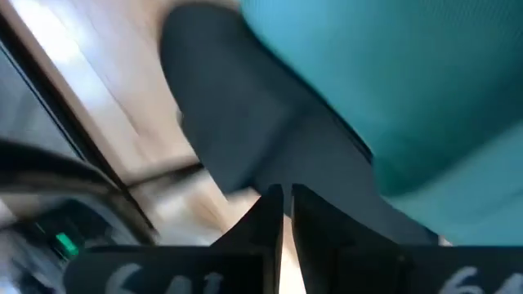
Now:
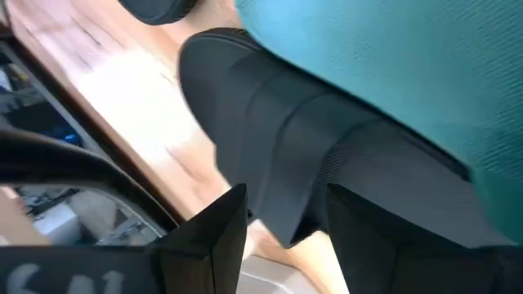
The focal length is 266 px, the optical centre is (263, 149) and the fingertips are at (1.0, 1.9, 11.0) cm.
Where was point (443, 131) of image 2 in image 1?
[367, 128]
